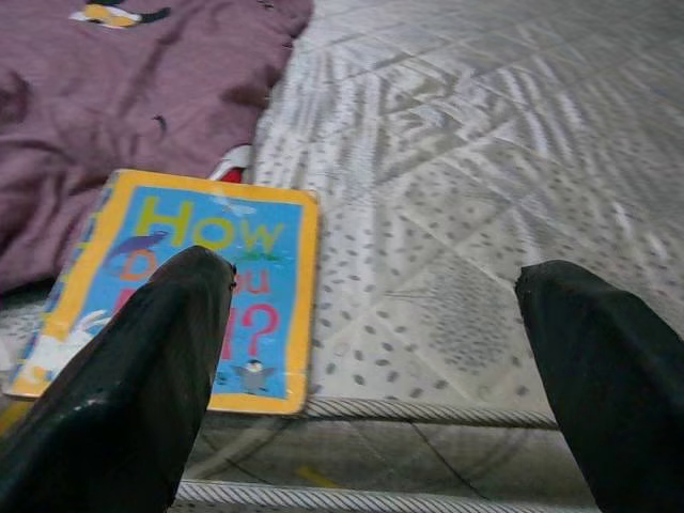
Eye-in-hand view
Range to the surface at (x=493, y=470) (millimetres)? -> I'd estimate 268mm.
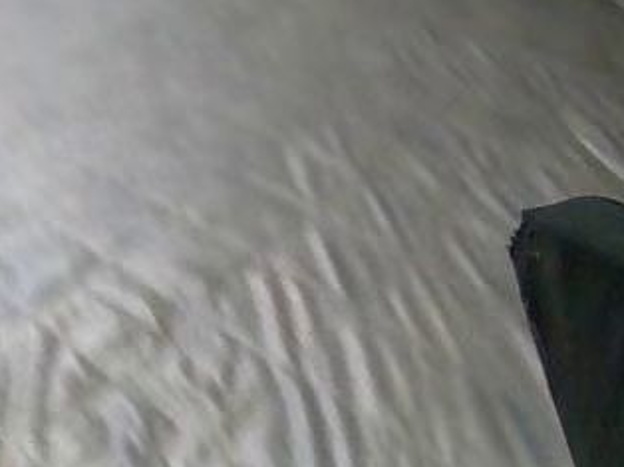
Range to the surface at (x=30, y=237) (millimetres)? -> I'd estimate 674mm.
